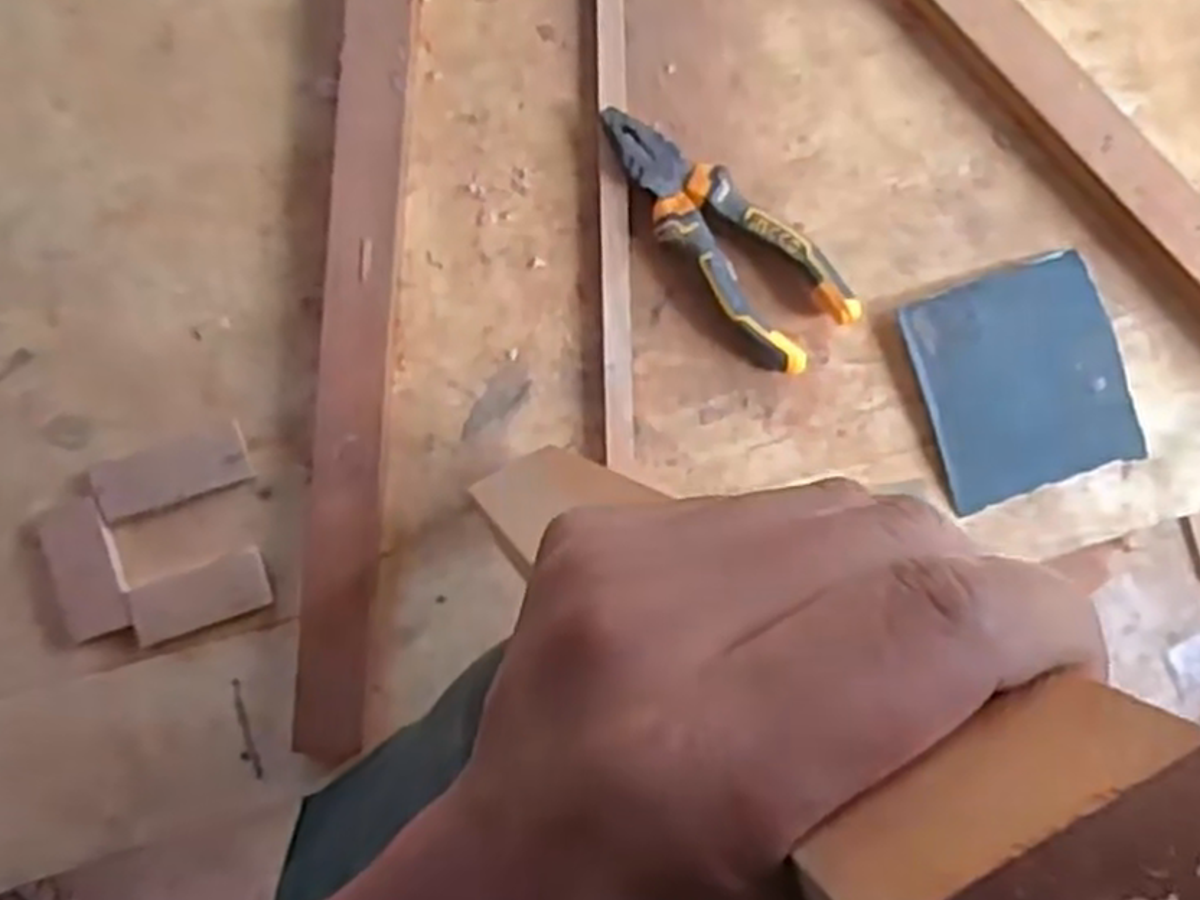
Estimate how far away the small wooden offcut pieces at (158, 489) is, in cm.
53.8
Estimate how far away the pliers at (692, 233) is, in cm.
54.3
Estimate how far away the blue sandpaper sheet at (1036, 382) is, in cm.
55.4
